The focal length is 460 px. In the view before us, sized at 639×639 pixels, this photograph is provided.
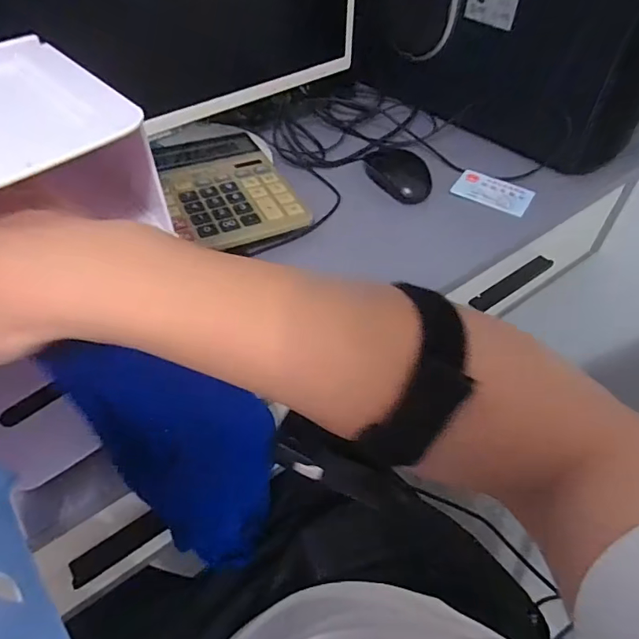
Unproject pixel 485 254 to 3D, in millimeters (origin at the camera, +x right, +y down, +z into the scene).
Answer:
(170, -67, 476)

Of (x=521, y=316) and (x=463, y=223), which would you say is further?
(x=521, y=316)

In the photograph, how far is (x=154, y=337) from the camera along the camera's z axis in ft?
0.63

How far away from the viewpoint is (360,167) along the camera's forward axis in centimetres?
56.5

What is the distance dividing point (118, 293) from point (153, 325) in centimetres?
1.9

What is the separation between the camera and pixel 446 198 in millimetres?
531

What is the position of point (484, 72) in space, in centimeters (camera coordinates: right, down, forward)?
(20.3, -30.4, 57.1)

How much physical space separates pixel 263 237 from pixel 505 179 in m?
0.31

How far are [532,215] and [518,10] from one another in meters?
0.23

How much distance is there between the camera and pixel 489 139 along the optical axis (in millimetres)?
605

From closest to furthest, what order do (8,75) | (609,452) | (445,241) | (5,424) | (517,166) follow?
1. (609,452)
2. (8,75)
3. (5,424)
4. (445,241)
5. (517,166)

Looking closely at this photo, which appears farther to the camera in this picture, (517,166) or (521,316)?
(521,316)

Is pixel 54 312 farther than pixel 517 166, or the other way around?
pixel 517 166

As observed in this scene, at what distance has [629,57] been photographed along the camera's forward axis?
453 mm

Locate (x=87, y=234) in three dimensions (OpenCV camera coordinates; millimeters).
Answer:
(-98, -36, 197)

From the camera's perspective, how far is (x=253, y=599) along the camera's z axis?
433mm

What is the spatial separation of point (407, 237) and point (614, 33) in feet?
0.90

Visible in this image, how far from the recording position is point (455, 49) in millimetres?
587

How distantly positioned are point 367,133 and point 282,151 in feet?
0.45

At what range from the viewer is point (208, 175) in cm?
51.0

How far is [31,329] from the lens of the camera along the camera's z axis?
0.18 m

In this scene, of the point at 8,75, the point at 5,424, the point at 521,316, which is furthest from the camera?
the point at 521,316

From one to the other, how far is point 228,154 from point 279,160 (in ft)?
0.22
